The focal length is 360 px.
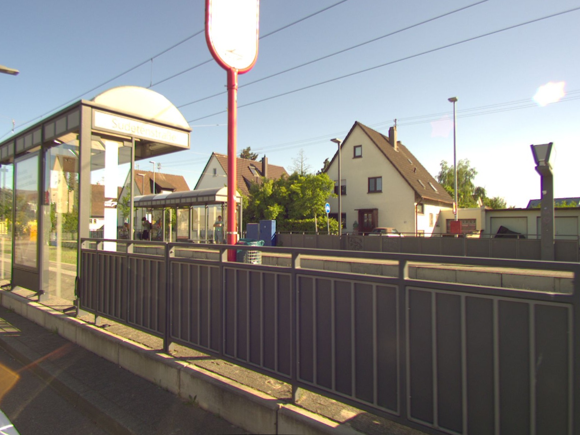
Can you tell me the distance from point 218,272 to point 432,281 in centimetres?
591

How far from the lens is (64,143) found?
5453 mm

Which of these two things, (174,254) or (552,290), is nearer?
(552,290)

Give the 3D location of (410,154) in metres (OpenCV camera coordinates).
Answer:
(12.65, -6.44, 39.10)

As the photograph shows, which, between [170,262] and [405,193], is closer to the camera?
[170,262]

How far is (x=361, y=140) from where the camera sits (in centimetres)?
3038

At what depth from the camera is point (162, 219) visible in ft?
73.6

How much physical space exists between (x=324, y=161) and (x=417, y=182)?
35410 mm

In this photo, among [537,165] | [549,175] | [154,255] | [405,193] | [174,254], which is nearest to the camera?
[537,165]

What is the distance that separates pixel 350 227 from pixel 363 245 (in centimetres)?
1657

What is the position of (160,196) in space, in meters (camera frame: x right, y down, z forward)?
(-7.43, -1.16, 20.22)

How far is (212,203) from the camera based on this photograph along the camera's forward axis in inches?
776

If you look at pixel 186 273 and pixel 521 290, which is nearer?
pixel 521 290

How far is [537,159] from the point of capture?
379 inches

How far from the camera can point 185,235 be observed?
2109cm

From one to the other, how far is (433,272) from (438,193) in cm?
2534

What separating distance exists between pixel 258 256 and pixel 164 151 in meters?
8.40

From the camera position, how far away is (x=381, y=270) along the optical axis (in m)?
11.0

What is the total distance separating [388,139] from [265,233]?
921 inches

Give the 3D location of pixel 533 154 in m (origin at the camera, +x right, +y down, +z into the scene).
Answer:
(6.17, -1.57, 9.70)

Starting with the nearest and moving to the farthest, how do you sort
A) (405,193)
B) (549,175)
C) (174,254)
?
(549,175), (174,254), (405,193)

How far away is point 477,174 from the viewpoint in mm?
58017

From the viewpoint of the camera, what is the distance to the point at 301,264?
1263cm
